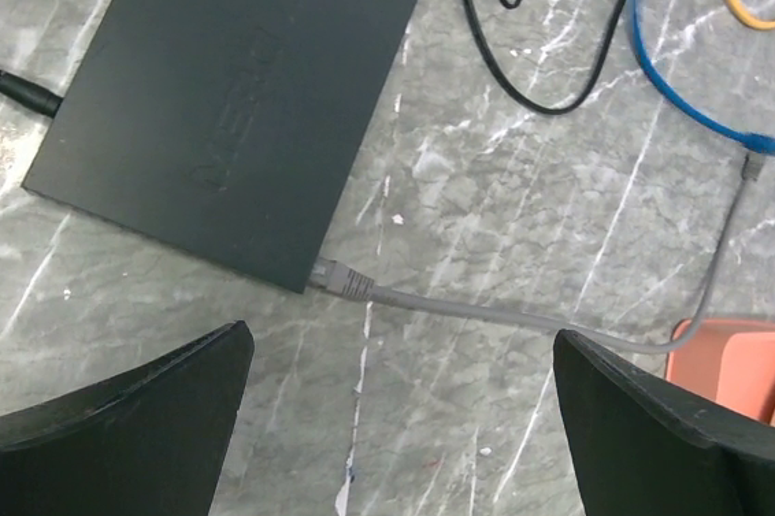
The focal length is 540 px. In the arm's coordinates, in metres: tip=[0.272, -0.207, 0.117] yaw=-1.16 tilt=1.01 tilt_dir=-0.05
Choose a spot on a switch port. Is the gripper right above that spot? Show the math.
Switch port: at (307, 262)
Where the gripper would land: (271, 312)
Gap right in the picture ≈ 0.006 m
Gap up in the picture ≈ 0.022 m
Picture right, in the arm's axes = (cos(yaw), sin(yaw)) = (cos(-1.16), sin(-1.16)) = (0.399, -0.917)
Picture up, in the arm's axes = (-sin(yaw), cos(yaw)) = (0.917, 0.399)
Move = gap right × picture right + gap up × picture up = 0.006 × (0.399, -0.917) + 0.022 × (0.917, 0.399) = (0.023, 0.003) m
Goal = tip + move = (0.272, -0.207) + (0.023, 0.003) = (0.295, -0.204) m
Length of the move = √(0.023² + 0.003²) = 0.023 m
Lined up (within 0.02 m)? 0.023 ≥ 0.02, so no
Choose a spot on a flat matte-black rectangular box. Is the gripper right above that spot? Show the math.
Flat matte-black rectangular box: at (229, 97)
Where the gripper would land: (271, 312)
Gap right in the picture ≈ -0.026 m
Gap up in the picture ≈ 0.082 m
Picture right, in the arm's axes = (cos(yaw), sin(yaw)) = (cos(-1.16), sin(-1.16)) = (0.399, -0.917)
Picture up, in the arm's axes = (-sin(yaw), cos(yaw)) = (0.917, 0.399)
Move = gap right × picture right + gap up × picture up = -0.026 × (0.399, -0.917) + 0.082 × (0.917, 0.399) = (0.065, 0.057) m
Goal = tip + move = (0.272, -0.207) + (0.065, 0.057) = (0.337, -0.150) m
Length of the move = √(0.065² + 0.057²) = 0.086 m
Lined up (within 0.02 m)? 0.086 ≥ 0.02, so no
